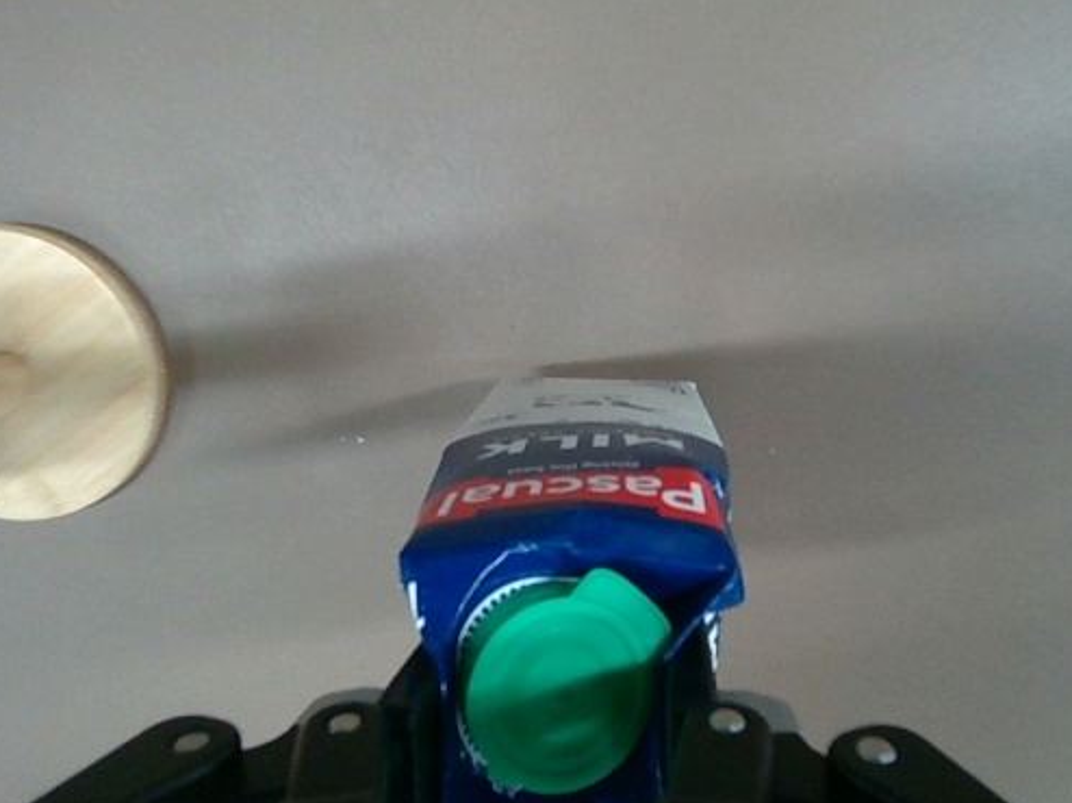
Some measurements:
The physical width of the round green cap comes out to 3.0 centimeters.
